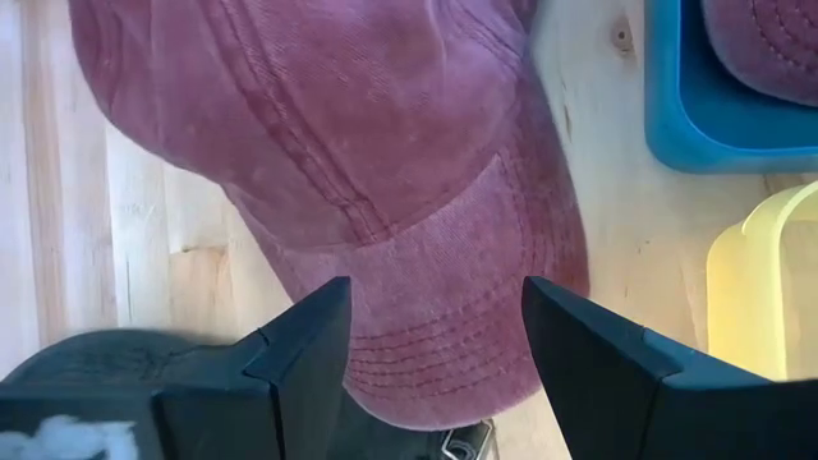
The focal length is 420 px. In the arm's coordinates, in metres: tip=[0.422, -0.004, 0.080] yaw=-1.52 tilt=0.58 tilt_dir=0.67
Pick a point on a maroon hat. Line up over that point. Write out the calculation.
Maroon hat: at (762, 31)
Where the gripper would land: (493, 291)
Offset right in the image ~ 0.096 m
Offset up in the image ~ 0.091 m
Image right, in the arm's axes = (cos(yaw), sin(yaw)) = (cos(-1.52), sin(-1.52)) = (0.051, -0.999)
Image up, in the arm's axes = (-sin(yaw), cos(yaw)) = (0.999, 0.051)
Move = offset right * image right + offset up * image up = 0.096 * (0.051, -0.999) + 0.091 * (0.999, 0.051) = (0.096, -0.091) m
Goal = tip + move = (0.422, -0.004) + (0.096, -0.091) = (0.518, -0.095) m
Distance to move = sqrt(0.096**2 + (-0.091)**2) = 0.132 m
Lined up before the move (within 0.02 m)? 0.132 >= 0.02, so no
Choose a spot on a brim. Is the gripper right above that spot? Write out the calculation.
Brim: at (441, 371)
Where the gripper would land: (493, 291)
Offset right in the image ~ -0.024 m
Offset up in the image ~ -0.035 m
Image right, in the arm's axes = (cos(yaw), sin(yaw)) = (cos(-1.52), sin(-1.52)) = (0.051, -0.999)
Image up, in the arm's axes = (-sin(yaw), cos(yaw)) = (0.999, 0.051)
Move = offset right * image right + offset up * image up = -0.024 * (0.051, -0.999) + (-0.035) * (0.999, 0.051) = (-0.036, 0.022) m
Goal = tip + move = (0.422, -0.004) + (-0.036, 0.022) = (0.386, 0.018) m
Distance to move = sqrt((-0.036)**2 + 0.022**2) = 0.042 m
Lined up (within 0.02 m)? 0.042 >= 0.02, so no
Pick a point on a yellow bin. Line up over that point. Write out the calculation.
Yellow bin: at (745, 291)
Where the gripper would land: (493, 291)
Offset right in the image ~ 0.094 m
Offset up in the image ~ 0.000 m
Image right, in the arm's axes = (cos(yaw), sin(yaw)) = (cos(-1.52), sin(-1.52)) = (0.051, -0.999)
Image up, in the arm's axes = (-sin(yaw), cos(yaw)) = (0.999, 0.051)
Move = offset right * image right + offset up * image up = 0.094 * (0.051, -0.999) + 0.000 * (0.999, 0.051) = (0.005, -0.094) m
Goal = tip + move = (0.422, -0.004) + (0.005, -0.094) = (0.427, -0.098) m
Distance to move = sqrt(0.005**2 + (-0.094)**2) = 0.094 m
Lined up before the move (within 0.02 m)? 0.094 >= 0.02, so no
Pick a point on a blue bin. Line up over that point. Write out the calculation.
Blue bin: at (722, 128)
Where the gripper would land: (493, 291)
Offset right in the image ~ 0.090 m
Offset up in the image ~ 0.065 m
Image right, in the arm's axes = (cos(yaw), sin(yaw)) = (cos(-1.52), sin(-1.52)) = (0.051, -0.999)
Image up, in the arm's axes = (-sin(yaw), cos(yaw)) = (0.999, 0.051)
Move = offset right * image right + offset up * image up = 0.090 * (0.051, -0.999) + 0.065 * (0.999, 0.051) = (0.070, -0.087) m
Goal = tip + move = (0.422, -0.004) + (0.070, -0.087) = (0.492, -0.091) m
Distance to move = sqrt(0.070**2 + (-0.087)**2) = 0.112 m
Lined up before the move (within 0.02 m)? 0.112 >= 0.02, so no
